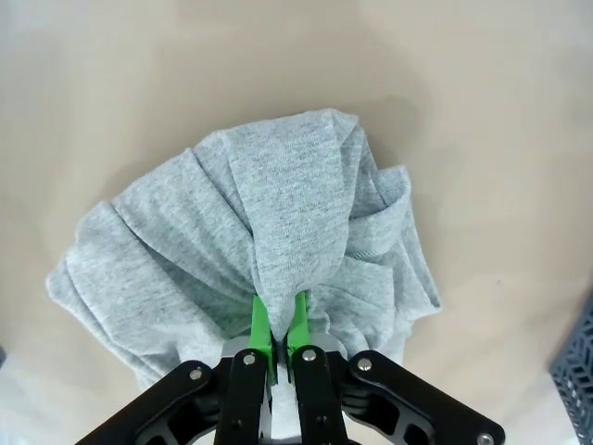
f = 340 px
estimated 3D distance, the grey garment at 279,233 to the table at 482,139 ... 114 mm
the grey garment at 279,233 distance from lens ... 125 mm
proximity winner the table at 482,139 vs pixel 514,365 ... the table at 482,139
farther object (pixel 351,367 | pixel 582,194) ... pixel 582,194
